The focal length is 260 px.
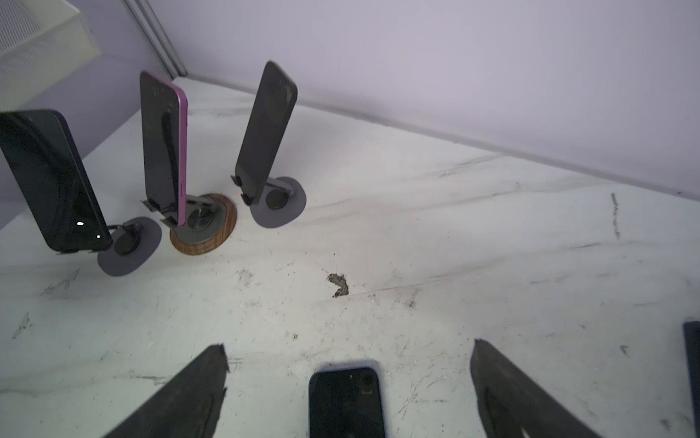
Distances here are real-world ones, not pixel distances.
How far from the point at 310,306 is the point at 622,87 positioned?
1.471ft

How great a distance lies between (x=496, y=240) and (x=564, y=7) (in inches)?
9.93

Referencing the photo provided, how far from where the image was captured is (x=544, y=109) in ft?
1.193

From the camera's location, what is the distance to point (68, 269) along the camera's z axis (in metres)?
0.352

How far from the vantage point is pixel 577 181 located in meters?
0.374

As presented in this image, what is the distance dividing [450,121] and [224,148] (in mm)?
395

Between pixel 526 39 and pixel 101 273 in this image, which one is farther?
pixel 101 273

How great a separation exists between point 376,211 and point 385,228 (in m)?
0.027

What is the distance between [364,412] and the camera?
0.252 meters

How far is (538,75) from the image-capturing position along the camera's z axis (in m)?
0.334

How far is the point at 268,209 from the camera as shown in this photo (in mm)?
378

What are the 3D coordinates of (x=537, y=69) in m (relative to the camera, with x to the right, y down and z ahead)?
(0.241, -0.180, 0.329)

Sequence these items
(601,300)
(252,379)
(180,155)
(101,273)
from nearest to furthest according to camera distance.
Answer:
1. (180,155)
2. (252,379)
3. (601,300)
4. (101,273)

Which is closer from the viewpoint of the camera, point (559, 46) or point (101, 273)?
point (559, 46)

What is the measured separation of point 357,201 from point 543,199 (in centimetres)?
25.8

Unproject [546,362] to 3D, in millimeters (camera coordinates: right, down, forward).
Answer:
(200, 136, 272)

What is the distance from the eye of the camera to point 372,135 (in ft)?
1.444

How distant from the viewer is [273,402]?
0.267 m

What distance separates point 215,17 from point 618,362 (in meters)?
0.731

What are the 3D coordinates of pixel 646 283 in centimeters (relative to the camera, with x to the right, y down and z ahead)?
(33.7, 6.8, 30.4)

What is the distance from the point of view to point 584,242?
0.330 m

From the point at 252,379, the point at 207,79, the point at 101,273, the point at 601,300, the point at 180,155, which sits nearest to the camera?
the point at 180,155

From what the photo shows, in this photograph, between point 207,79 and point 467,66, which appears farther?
point 207,79
